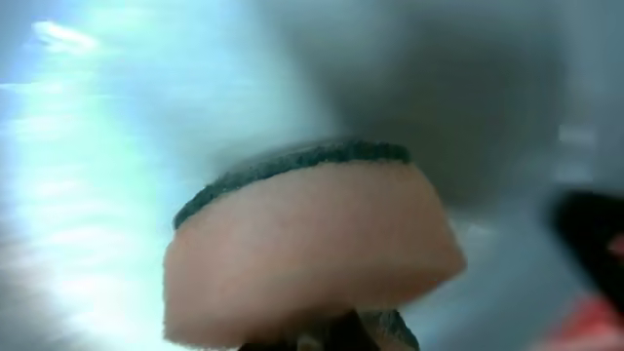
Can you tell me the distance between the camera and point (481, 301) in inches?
5.30

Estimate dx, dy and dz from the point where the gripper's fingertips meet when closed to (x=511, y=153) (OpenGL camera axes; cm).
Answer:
(6.6, 4.1, -0.7)

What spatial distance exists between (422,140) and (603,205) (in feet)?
0.208

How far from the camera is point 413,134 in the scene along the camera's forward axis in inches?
3.59

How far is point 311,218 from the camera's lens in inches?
3.16

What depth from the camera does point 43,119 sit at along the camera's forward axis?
0.214ft

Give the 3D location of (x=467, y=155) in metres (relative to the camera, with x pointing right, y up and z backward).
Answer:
(0.049, 0.006, -0.099)

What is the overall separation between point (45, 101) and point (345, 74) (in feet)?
0.214

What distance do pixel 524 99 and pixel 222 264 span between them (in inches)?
3.89

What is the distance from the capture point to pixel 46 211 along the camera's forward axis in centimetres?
7.4

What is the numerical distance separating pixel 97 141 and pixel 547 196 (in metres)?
0.144

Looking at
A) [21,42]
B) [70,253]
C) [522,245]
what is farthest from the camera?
[522,245]

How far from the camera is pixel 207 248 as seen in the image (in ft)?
0.269

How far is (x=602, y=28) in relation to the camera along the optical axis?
90 millimetres

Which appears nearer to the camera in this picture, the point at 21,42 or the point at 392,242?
the point at 21,42

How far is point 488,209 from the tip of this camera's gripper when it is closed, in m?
0.069

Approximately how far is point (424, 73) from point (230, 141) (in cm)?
5.4

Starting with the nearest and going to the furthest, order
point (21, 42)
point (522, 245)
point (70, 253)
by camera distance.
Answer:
point (21, 42), point (70, 253), point (522, 245)

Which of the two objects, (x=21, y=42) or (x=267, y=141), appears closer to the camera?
(x=21, y=42)

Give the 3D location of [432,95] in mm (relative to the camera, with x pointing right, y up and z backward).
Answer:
(33, 22, -87)

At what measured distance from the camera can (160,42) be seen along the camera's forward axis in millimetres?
66

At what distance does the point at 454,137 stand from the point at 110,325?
11.7cm

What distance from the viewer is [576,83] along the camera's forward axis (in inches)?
3.79

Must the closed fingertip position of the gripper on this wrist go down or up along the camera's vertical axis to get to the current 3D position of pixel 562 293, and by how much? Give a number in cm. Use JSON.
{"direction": "down", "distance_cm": 2.2}

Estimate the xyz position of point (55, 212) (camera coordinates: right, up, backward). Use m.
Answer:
(-0.061, -0.009, -0.074)

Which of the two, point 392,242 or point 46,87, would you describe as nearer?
point 46,87

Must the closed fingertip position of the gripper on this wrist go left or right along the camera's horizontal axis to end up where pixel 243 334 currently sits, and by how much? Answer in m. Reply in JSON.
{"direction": "left", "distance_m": 0.017}
